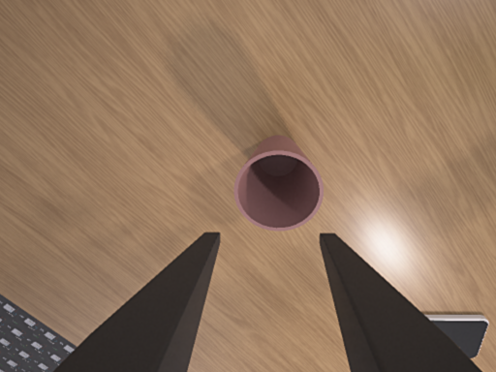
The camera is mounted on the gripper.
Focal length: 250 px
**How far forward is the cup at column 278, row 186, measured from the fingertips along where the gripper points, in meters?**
It's 0.123 m.

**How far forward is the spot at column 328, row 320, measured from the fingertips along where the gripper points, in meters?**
It's 0.156 m.

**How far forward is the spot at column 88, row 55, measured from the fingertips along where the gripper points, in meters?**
It's 0.144 m.

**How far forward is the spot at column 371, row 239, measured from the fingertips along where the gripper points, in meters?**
It's 0.148 m.

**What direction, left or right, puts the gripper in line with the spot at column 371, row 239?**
Right, as far as I can tell.

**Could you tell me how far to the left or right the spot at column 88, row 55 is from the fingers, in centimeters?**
Best guess: 17.1 cm left.

